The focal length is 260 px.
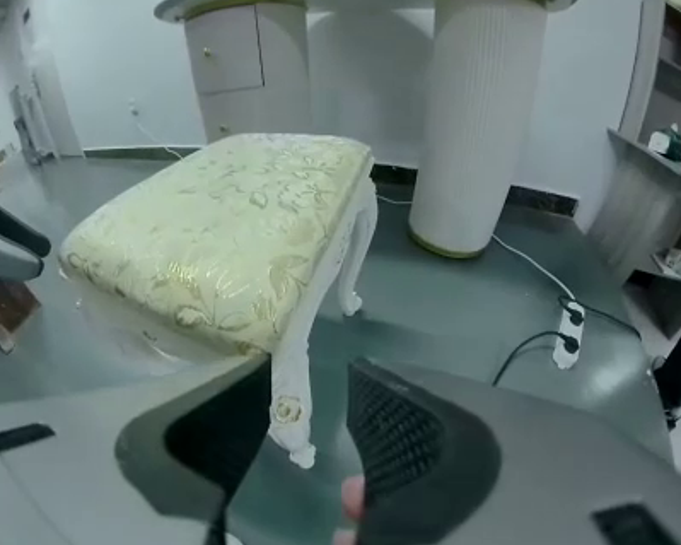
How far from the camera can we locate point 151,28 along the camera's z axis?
2.501 feet

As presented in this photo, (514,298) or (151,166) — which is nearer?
(514,298)

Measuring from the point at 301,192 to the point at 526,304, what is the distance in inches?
27.71

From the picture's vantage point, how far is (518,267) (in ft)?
2.419

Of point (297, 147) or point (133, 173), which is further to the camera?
point (133, 173)

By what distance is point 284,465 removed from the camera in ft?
1.363

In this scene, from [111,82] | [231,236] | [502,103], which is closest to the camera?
[231,236]

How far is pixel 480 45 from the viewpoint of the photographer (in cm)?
37.2

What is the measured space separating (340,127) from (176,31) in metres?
0.999

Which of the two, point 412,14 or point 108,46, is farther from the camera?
point 108,46

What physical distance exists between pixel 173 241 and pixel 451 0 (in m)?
0.671

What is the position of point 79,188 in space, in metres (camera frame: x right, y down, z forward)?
(-1.690, -0.474, 1.130)

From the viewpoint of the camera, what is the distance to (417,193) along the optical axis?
0.728 metres

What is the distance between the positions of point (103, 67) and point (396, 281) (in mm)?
2188

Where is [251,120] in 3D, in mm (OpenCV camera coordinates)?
(-247, -423, 615)

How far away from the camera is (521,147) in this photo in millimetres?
545

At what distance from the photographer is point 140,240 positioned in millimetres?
163

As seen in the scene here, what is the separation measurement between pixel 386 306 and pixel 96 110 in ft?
7.851

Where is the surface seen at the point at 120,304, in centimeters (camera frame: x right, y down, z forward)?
(-16.3, 3.1, 15.6)

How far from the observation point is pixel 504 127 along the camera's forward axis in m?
0.483

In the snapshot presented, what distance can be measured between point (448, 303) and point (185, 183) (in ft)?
2.066

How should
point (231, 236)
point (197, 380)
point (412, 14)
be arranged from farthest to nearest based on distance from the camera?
1. point (412, 14)
2. point (231, 236)
3. point (197, 380)

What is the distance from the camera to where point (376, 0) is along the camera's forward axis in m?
0.502
